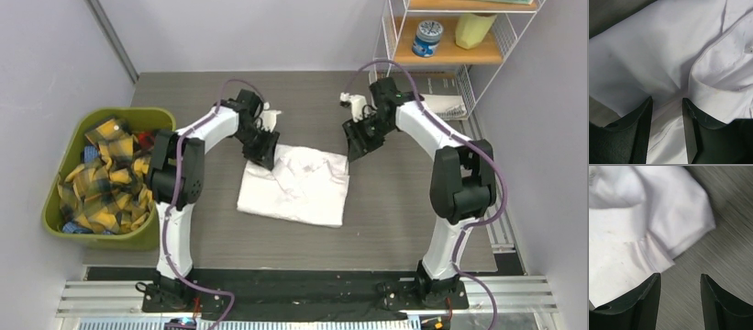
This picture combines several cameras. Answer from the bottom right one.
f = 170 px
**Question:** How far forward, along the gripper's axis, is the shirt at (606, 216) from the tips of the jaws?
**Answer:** 3 inches

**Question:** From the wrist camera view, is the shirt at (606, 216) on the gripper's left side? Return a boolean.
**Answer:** true

